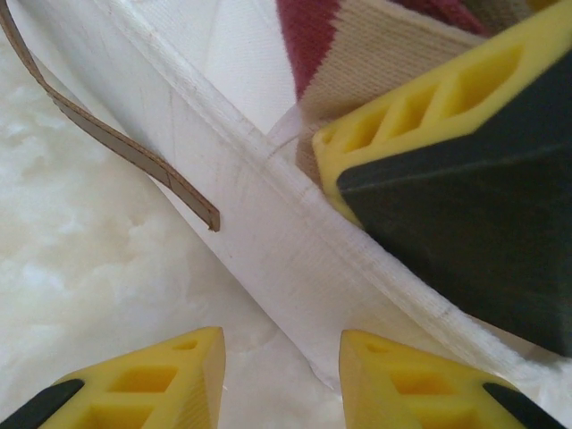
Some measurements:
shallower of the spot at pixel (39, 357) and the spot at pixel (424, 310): The spot at pixel (424, 310)
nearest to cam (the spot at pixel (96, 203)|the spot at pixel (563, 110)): The spot at pixel (563, 110)
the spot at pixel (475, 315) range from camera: 6.8 centimeters
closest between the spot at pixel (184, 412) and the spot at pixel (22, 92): The spot at pixel (184, 412)
